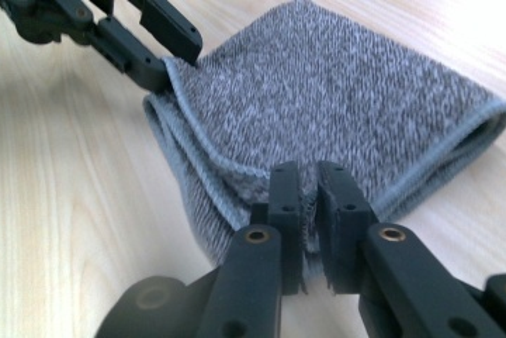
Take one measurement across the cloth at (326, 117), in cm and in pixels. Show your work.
Real span ≈ 13.9 cm
Edge pixels: (180, 185), (440, 65)
Span in the image = √((440 - 180)² + (185 - 65)²) = 286 px
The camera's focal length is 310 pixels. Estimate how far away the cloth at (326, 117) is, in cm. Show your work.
Distance = focal length × real span / span in the image = 310 × 13.9 / 286 = 15.1 cm
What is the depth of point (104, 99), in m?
0.22
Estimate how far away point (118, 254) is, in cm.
14.9
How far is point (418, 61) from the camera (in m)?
0.14
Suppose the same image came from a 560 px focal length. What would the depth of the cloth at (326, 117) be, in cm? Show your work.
Distance = focal length × real span / span in the image = 560 × 13.9 / 286 = 27.2 cm
